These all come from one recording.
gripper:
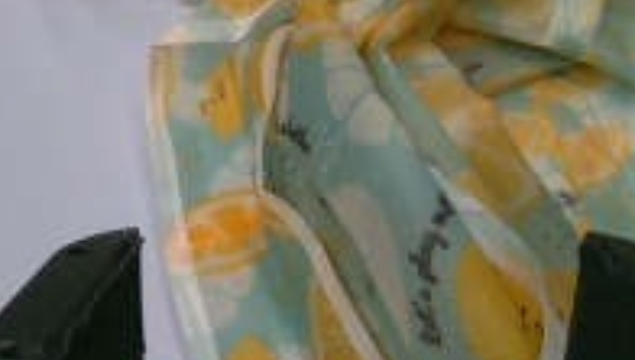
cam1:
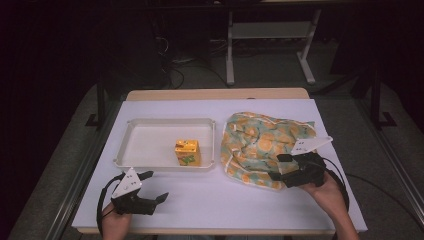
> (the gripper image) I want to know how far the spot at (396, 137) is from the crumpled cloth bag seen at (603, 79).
Roughly 11.3 cm.
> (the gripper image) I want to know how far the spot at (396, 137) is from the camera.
Looks like 15.2 cm.
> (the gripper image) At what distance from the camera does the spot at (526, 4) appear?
Estimated at 22.9 cm.
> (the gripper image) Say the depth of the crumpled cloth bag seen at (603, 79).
Estimated at 23.3 cm.
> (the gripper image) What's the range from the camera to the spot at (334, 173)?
Maybe 16.3 cm.
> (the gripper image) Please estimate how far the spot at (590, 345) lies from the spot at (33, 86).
21.6 cm or so.
